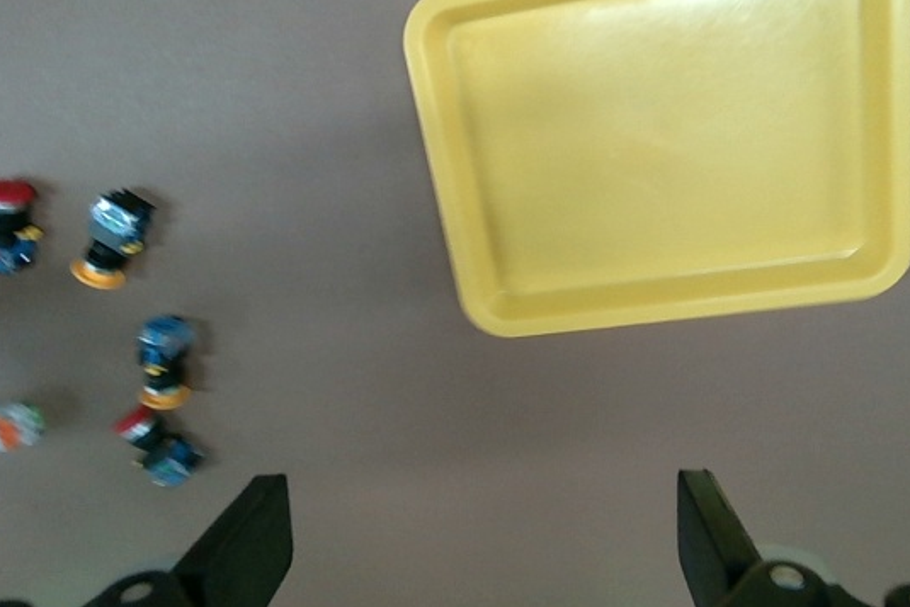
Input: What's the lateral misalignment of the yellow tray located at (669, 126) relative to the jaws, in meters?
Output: 0.117 meters to the right.
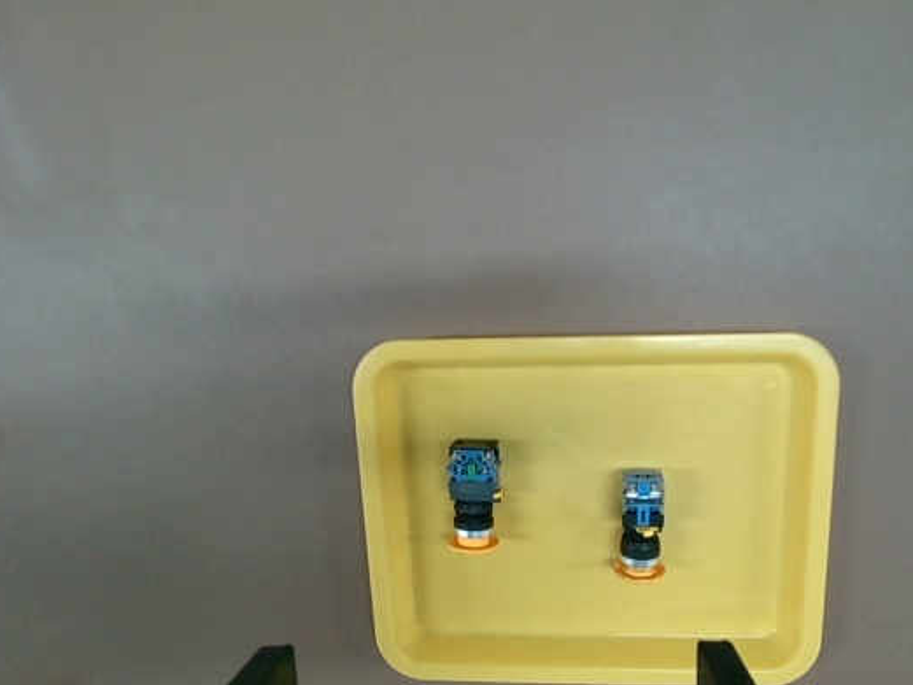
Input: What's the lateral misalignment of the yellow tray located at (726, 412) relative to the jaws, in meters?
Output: 0.146 meters to the right.
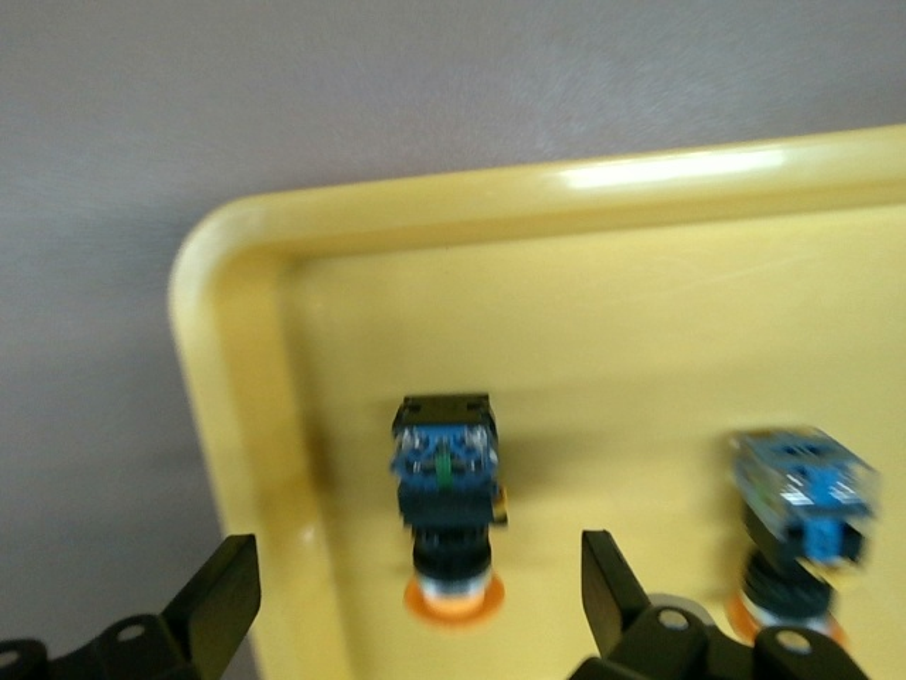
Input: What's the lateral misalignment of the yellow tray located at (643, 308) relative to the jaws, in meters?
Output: 0.077 meters to the right.
